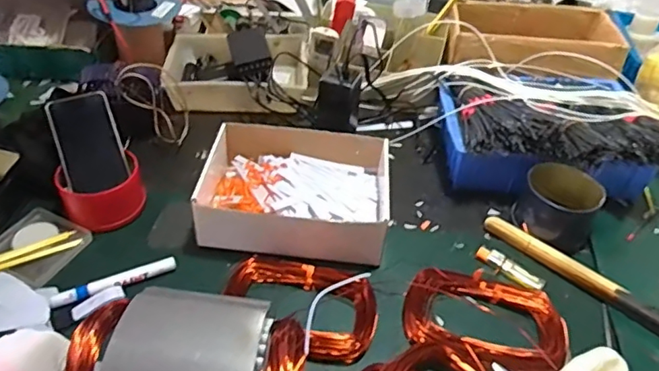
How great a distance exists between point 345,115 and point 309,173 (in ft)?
0.374

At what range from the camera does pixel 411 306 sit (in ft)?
2.131

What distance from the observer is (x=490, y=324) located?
0.643 metres

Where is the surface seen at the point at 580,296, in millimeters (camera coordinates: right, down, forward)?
(311, 137, 684)

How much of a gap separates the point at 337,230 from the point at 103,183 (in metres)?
0.322

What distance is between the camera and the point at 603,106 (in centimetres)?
78.9

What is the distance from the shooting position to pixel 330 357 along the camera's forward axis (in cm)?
59.2

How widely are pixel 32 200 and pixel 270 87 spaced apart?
39.4cm

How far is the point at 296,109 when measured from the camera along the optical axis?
3.041ft

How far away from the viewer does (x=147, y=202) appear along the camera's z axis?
29.67 inches

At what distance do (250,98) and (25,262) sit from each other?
0.420 metres

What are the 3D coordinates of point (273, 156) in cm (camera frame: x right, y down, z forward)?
(-8.4, -4.4, 79.2)

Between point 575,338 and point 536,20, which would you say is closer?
point 575,338

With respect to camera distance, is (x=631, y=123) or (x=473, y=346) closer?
(x=473, y=346)

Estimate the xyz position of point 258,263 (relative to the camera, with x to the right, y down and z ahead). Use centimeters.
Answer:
(-8.9, 9.6, 66.6)

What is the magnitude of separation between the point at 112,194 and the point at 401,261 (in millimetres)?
385

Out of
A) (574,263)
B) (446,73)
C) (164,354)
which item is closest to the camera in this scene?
(164,354)

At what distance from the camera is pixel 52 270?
2.158 feet

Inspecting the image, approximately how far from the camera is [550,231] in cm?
73.1

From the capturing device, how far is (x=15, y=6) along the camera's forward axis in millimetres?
962

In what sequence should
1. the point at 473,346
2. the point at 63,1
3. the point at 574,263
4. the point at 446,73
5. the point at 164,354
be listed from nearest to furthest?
the point at 164,354 → the point at 473,346 → the point at 574,263 → the point at 446,73 → the point at 63,1

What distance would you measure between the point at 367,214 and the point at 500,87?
30.9 centimetres

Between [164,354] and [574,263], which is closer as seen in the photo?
[164,354]
